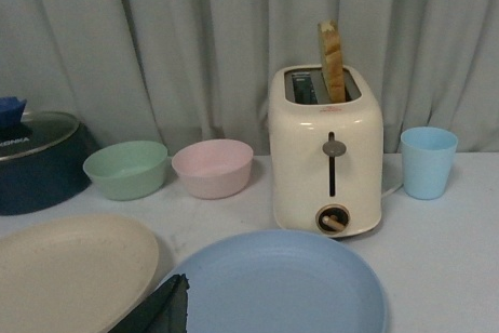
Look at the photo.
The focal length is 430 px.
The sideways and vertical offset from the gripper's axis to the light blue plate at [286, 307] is 0.03 m to the left and 0.26 m down.
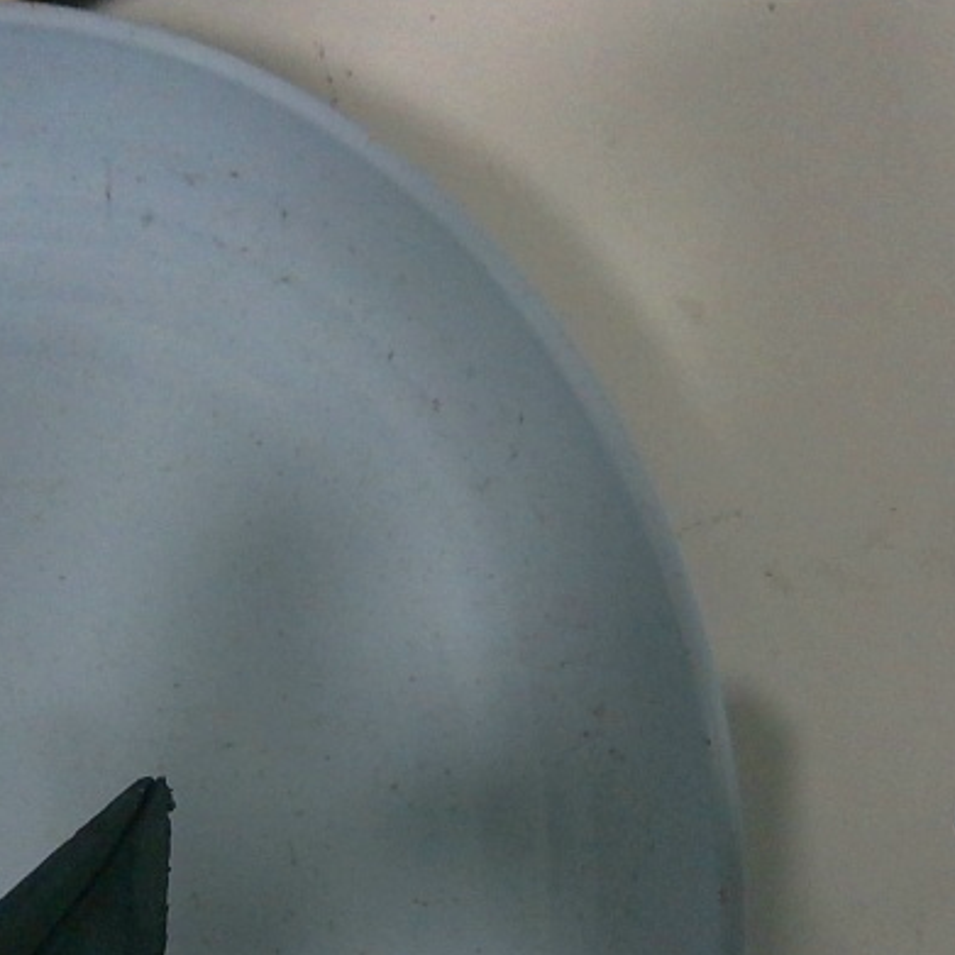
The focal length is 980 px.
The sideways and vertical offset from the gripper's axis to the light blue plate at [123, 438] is 0.05 m to the left and 0.02 m up.
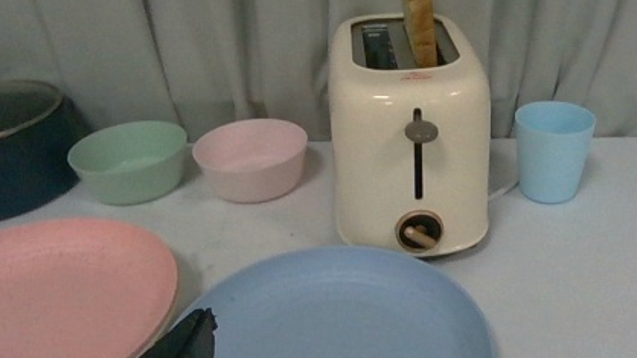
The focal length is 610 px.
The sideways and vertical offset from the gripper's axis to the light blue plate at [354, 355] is 0.03 m to the left and 0.26 m down.
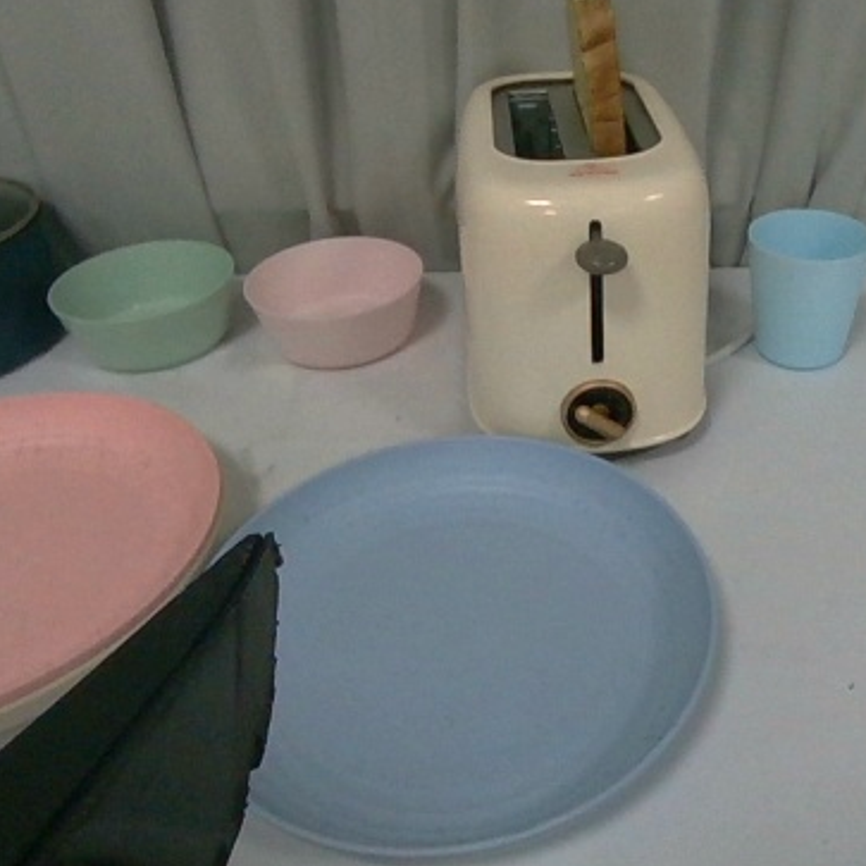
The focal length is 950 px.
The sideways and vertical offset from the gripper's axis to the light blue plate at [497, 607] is 0.03 m to the left and 0.26 m down.
